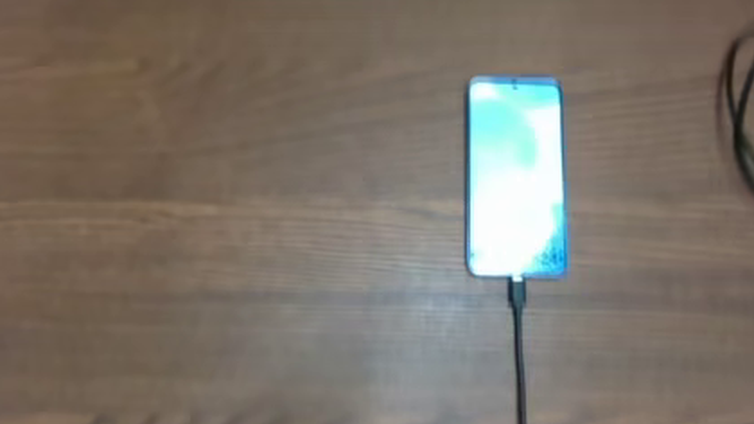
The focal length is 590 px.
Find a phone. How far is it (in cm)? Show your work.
Position in the image: (516, 151)
Edge pixels: (517, 76), (517, 275)
Size in pixels = 275 − 76 = 199 px
Real size ≈ 16.1 cm
Depth = focal length × real size / size in pixels = 590 × 16.1 / 199 = 47.7 cm
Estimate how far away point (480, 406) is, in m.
0.43
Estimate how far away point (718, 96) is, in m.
0.47
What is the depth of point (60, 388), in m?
0.43
